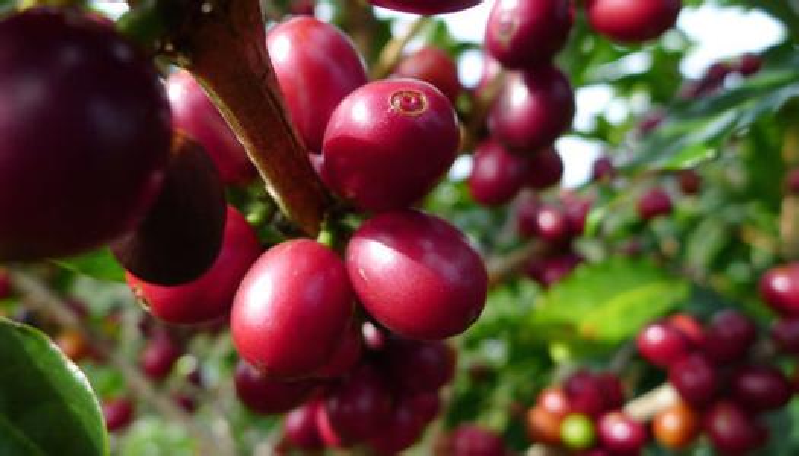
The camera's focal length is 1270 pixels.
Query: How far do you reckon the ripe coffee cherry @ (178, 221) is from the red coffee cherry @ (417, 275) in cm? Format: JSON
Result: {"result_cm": 3.0}
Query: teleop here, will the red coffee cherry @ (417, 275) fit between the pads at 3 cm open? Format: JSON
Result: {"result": true}
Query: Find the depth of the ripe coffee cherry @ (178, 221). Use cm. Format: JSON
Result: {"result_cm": 11.9}
